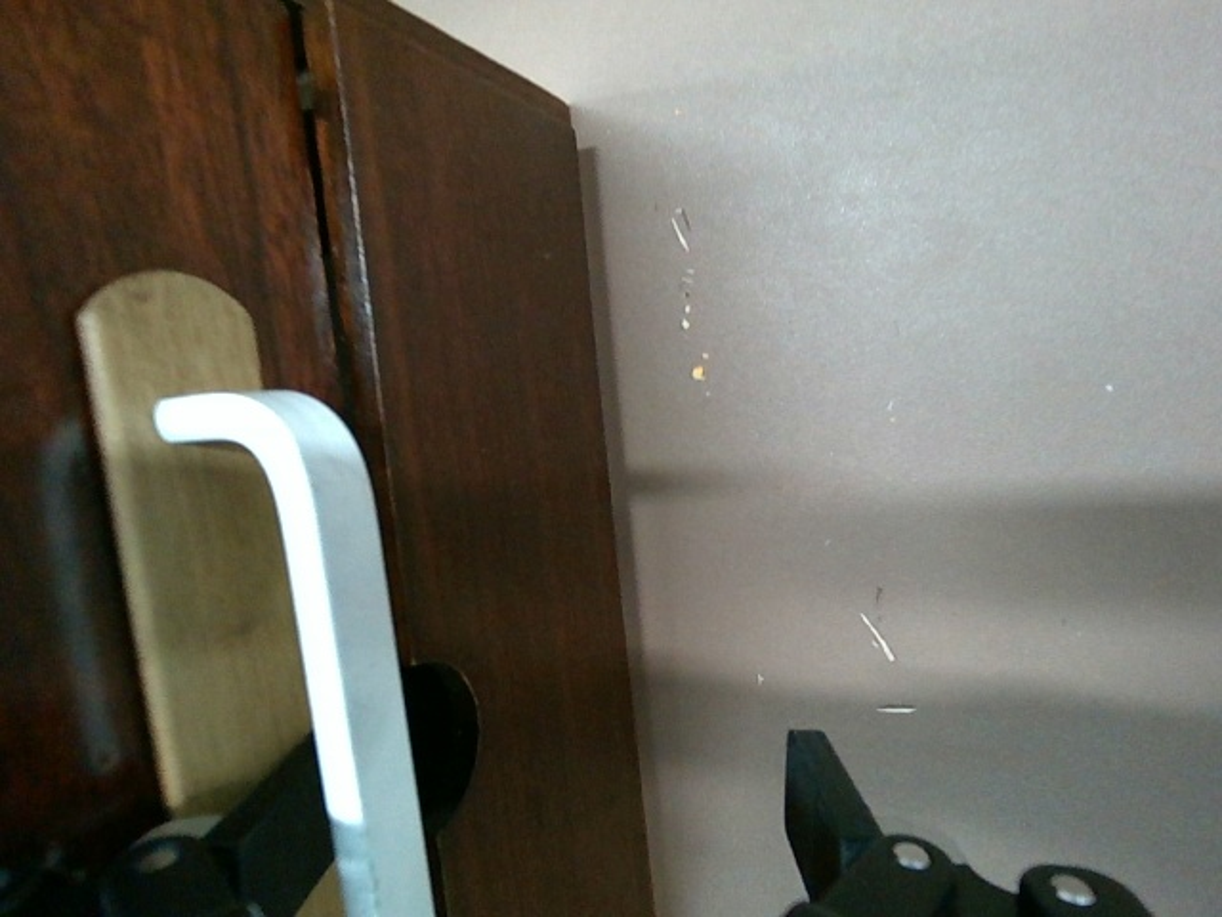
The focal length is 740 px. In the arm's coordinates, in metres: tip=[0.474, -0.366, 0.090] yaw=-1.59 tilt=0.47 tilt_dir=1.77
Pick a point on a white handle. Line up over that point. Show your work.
White handle: at (308, 453)
Where the gripper would land: (570, 746)
Offset right in the image ≈ -0.010 m
Offset up in the image ≈ 0.074 m
Image right, in the arm's axes = (cos(yaw), sin(yaw)) = (cos(-1.59), sin(-1.59)) = (-0.019, -1.000)
Image up, in the arm's axes = (-sin(yaw), cos(yaw)) = (1.000, -0.019)
Move = offset right * image right + offset up * image up = -0.010 * (-0.019, -1.000) + 0.074 * (1.000, -0.019) = (0.074, 0.009) m
New position = tip + move = (0.474, -0.366) + (0.074, 0.009) = (0.548, -0.357) m
Length of the move = sqrt(0.074^2 + 0.009^2) = 0.075 m
Already lined up (within 0.02 m)? 0.075 >= 0.02, so no
